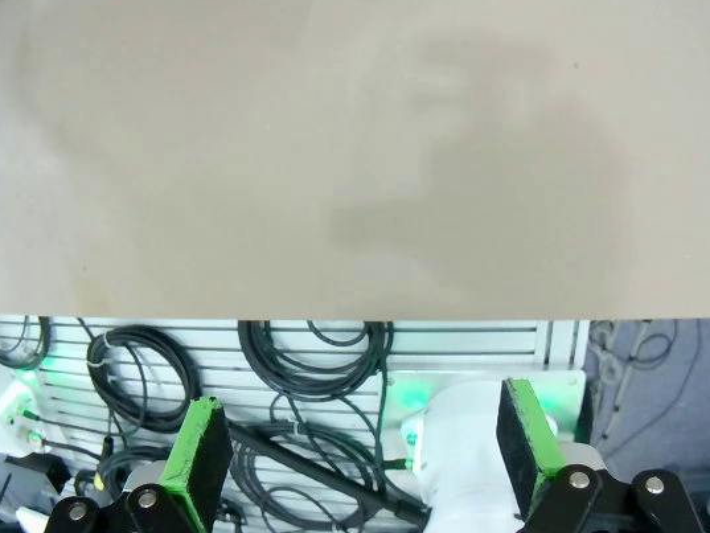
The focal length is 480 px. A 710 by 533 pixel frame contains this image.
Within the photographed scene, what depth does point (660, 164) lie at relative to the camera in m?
0.28

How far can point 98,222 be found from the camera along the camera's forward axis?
0.37 meters

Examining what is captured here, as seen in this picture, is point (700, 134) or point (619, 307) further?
point (619, 307)

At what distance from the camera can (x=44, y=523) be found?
2.670ft

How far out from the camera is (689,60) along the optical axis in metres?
0.24

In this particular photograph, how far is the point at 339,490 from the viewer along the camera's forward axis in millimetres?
598

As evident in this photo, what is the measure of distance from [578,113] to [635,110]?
41 mm

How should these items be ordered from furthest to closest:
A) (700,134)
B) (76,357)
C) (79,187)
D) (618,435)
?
(618,435), (76,357), (79,187), (700,134)

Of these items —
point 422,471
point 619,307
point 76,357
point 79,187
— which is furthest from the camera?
point 76,357

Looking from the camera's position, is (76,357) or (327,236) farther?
(76,357)

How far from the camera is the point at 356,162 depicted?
0.32 meters

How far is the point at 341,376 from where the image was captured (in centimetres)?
55.7

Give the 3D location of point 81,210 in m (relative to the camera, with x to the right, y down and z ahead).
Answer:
(-0.239, -0.051, 0.371)

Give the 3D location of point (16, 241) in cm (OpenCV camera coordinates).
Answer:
(-34.2, -3.0, 40.0)

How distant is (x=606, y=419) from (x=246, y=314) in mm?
1460

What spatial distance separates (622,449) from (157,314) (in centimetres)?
165.0

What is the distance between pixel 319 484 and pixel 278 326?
0.26 meters

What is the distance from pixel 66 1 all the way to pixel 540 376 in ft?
1.97

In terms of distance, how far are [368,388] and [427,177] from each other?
0.32 meters

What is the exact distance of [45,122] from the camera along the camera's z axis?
34.4cm

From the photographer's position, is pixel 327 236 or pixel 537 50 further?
pixel 327 236

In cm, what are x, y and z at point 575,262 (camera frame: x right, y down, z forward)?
(15.5, -0.4, 31.3)

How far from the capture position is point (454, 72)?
28.2 cm
